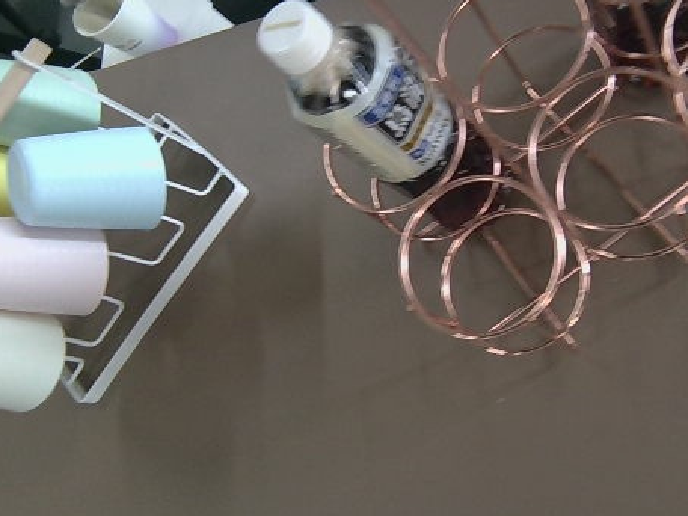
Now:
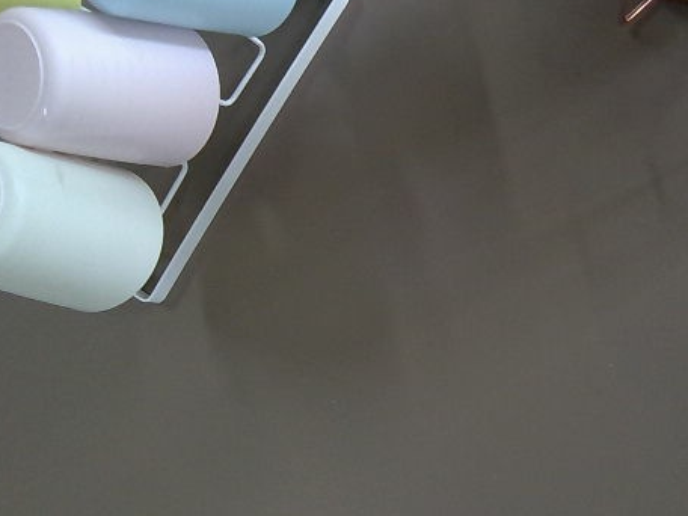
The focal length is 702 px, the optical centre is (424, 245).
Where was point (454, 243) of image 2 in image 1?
[279, 392]
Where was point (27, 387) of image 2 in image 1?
[6, 449]
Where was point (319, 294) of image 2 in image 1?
[187, 416]
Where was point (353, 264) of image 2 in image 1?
[213, 396]
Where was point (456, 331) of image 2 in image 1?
[267, 462]
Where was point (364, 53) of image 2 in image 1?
[251, 235]
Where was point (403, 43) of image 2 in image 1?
[277, 230]
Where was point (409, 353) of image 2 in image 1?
[234, 474]
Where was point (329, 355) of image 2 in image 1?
[185, 464]
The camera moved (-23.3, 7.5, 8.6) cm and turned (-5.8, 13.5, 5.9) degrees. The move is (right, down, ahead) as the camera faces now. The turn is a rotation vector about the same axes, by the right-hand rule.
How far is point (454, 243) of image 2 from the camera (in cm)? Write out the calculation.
In image 1: (279, 392)
Lens distortion: small
With the camera's turn undone = (279, 392) rotated by (5.8, -13.5, -5.9) degrees = (113, 351)
Disparity in x = 113 - 454 = -341 px
Pixels from centre = 113 - 424 = -311 px
Depth = (focal length · move right - pixels from centre · move ahead) / disparity = (702 · (-23.3) - (-311) · 8.6) / (-341) = (-16356.6 - (-2674.6)) / (-341) = -13682 / (-341) = 40.1 cm
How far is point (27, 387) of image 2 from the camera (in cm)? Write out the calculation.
In image 1: (6, 449)
Lens distortion: small
With the camera's turn undone = (6, 449) rotated by (5.8, -13.5, -5.9) degrees = (-216, 462)
Disparity in x = -216 - 27 = -243 px
Pixels from centre = -216 - 424 = -640 px
Depth = (focal length · move right - pixels from centre · move ahead) / disparity = (702 · (-23.3) - (-640) · 8.6) / (-243) = (-16356.6 - (-5504)) / (-243) = -10852.6 / (-243) = 44.7 cm
